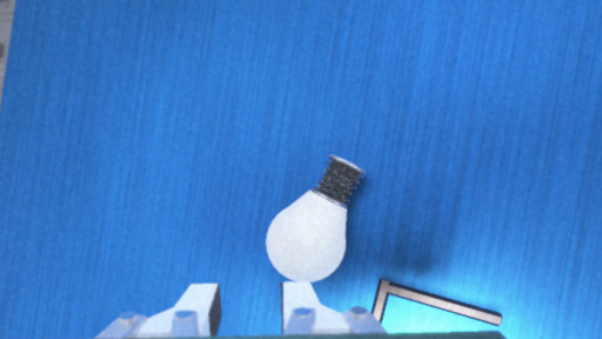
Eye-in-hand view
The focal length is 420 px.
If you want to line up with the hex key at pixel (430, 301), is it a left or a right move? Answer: Right.
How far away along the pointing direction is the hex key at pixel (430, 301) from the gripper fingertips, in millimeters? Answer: 27 millimeters.
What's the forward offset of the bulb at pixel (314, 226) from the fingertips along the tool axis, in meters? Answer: 0.025 meters.
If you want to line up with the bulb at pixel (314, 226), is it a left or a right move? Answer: Right.
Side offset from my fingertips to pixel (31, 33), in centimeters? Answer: 13.4 centimeters to the left.
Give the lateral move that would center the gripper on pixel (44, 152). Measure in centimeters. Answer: 12.4 centimeters to the left.
